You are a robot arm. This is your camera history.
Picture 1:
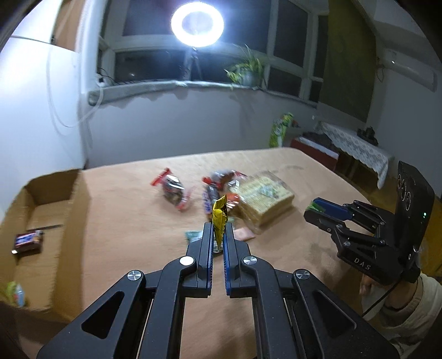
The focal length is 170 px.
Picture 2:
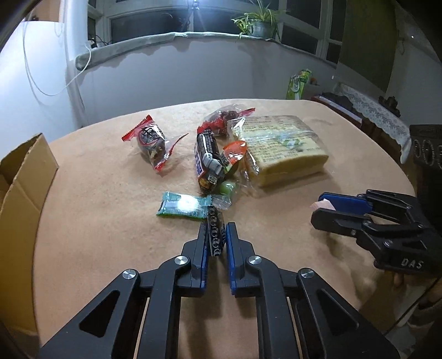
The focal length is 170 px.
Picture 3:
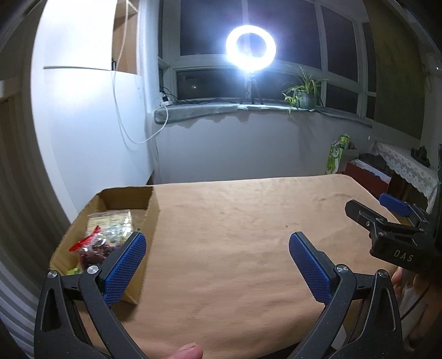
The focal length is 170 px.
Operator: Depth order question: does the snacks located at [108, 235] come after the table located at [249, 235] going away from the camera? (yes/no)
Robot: No
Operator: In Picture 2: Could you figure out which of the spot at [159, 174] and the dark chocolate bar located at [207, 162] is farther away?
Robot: The spot at [159, 174]
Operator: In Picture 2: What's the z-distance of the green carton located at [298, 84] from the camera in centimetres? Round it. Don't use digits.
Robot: Seventy-five centimetres
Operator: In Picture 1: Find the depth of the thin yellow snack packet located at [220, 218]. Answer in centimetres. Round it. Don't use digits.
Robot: Twelve centimetres
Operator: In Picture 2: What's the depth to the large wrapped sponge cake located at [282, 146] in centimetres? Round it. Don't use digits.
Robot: Seventeen centimetres
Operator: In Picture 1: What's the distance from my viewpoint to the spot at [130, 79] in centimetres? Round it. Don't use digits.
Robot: One hundred twelve centimetres
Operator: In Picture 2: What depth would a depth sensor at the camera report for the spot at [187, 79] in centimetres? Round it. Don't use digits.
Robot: Sixty-three centimetres
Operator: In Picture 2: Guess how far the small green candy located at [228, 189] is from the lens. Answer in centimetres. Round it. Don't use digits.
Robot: Fifteen centimetres
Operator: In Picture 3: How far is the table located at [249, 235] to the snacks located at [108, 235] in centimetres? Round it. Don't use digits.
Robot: Twenty-seven centimetres
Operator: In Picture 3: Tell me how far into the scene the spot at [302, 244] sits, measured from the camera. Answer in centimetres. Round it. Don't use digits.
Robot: Nine centimetres
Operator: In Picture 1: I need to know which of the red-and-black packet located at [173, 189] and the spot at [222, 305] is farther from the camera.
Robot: The red-and-black packet located at [173, 189]
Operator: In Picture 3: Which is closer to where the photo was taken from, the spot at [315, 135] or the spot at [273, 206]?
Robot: The spot at [273, 206]
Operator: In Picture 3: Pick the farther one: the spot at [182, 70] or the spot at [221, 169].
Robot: The spot at [182, 70]
